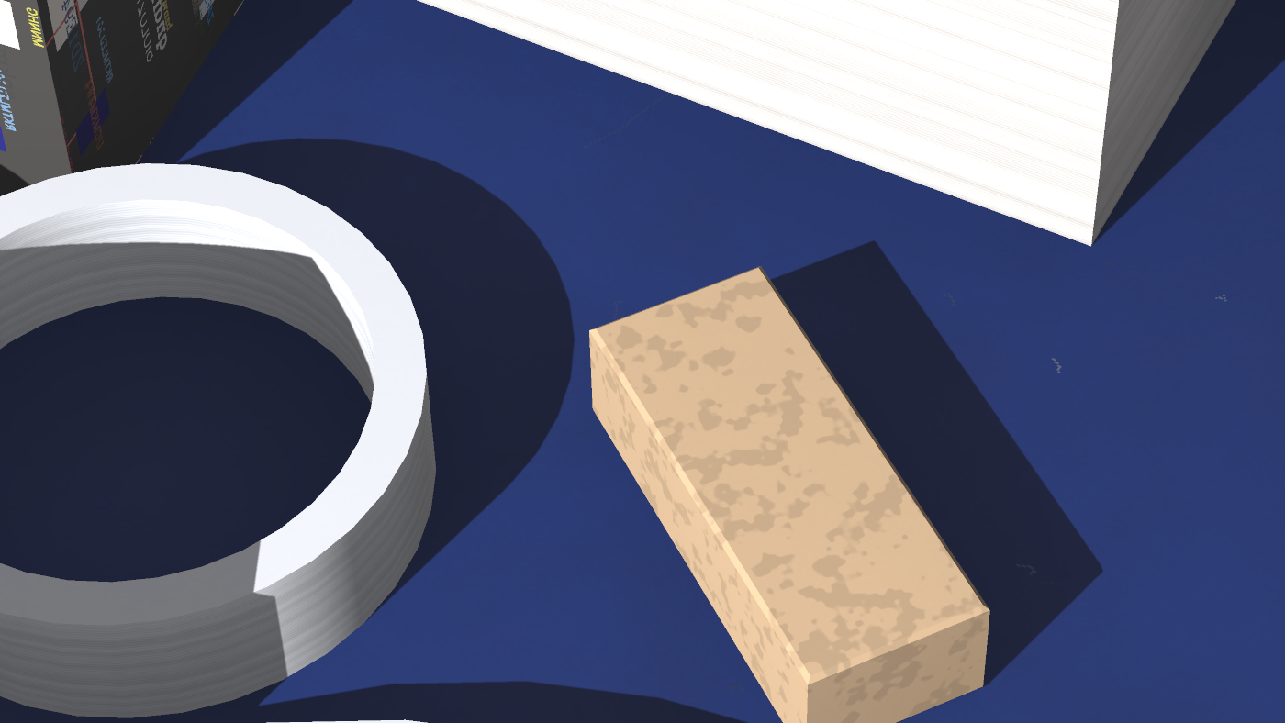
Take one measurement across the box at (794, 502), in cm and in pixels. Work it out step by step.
True size ≈ 3.5 cm
Endpoints: (688, 567), (882, 449)
Size in the image = √((882 − 688)² + (567 − 449)²) = 227 px
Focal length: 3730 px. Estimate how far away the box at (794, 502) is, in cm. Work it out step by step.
Depth = focal length × true size ÷ size in the image = 3730 × 3.5 ÷ 227 = 57.5 cm
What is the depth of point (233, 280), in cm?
61.0
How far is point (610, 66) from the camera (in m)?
0.647
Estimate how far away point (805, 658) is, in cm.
54.2
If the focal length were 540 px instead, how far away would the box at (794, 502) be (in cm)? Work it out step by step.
Depth = focal length × true size ÷ size in the image = 540 × 3.5 ÷ 227 = 8.3 cm
